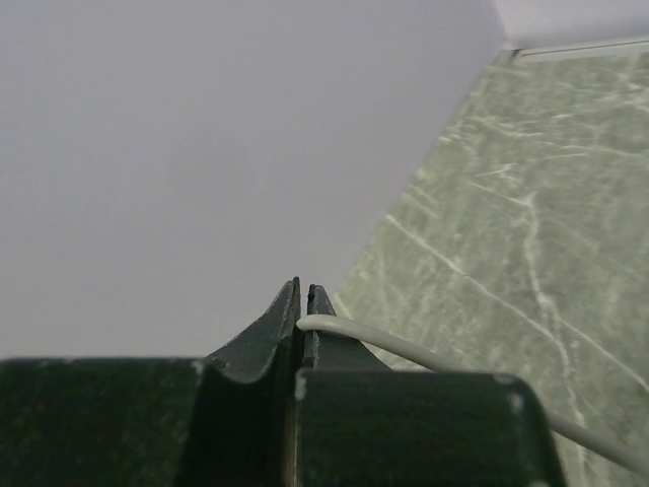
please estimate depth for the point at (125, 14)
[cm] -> 36.5 cm
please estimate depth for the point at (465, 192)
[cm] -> 56.6 cm
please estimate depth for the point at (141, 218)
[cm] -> 42.3 cm
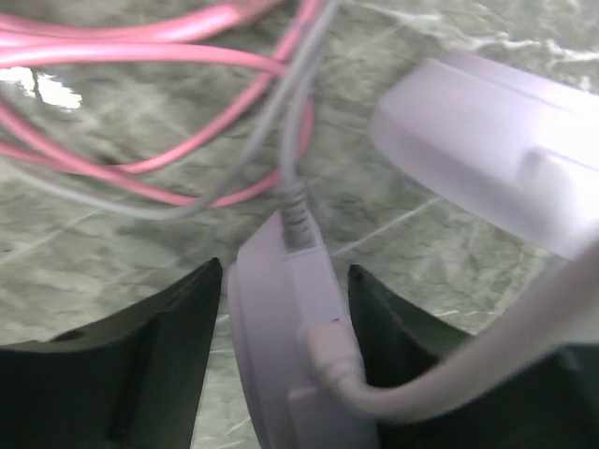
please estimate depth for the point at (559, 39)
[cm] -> 15.5 cm
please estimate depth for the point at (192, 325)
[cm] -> 11.1 cm
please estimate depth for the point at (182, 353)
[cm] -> 10.2 cm
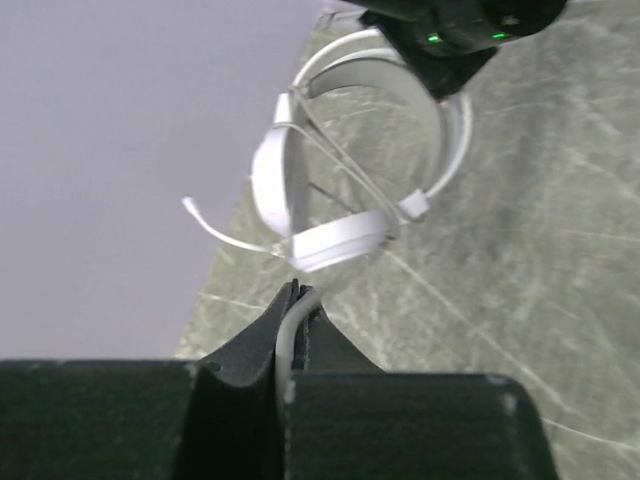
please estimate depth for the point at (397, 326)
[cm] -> 53.4 cm
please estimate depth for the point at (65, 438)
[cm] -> 3.1 cm
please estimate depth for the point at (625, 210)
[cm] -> 43.7 cm
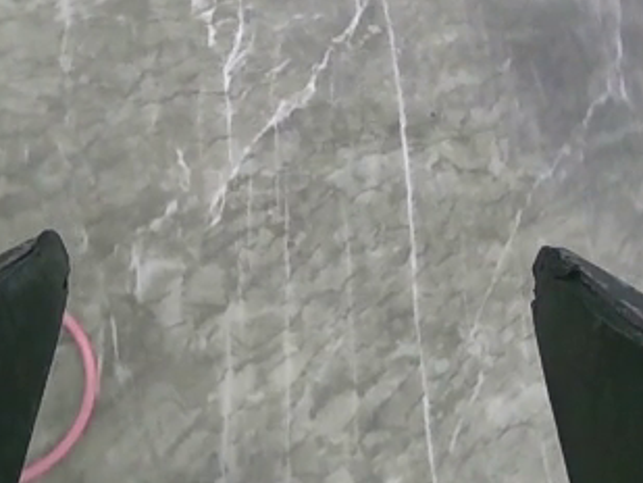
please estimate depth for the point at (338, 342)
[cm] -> 37.5 cm
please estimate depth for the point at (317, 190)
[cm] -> 39.3 cm
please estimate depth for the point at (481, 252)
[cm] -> 44.4 cm
